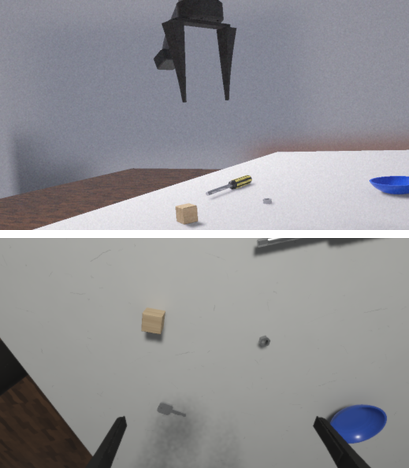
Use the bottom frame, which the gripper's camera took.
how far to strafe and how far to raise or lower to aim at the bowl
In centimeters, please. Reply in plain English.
For the TCP to aim directly at the bowl, the required in-plane correction is 26.1 cm to the right and 19.6 cm down.
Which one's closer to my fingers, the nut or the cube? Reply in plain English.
Between the nut and the cube, the end effector is closest to the cube.
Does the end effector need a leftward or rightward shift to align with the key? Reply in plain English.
Relative to the end effector, the key falls on the left.
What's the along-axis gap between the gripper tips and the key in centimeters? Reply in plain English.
For the fingertips to be even with the key, the arm must advance 17.1 cm.
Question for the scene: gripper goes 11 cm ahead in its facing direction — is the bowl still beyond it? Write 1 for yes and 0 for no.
1
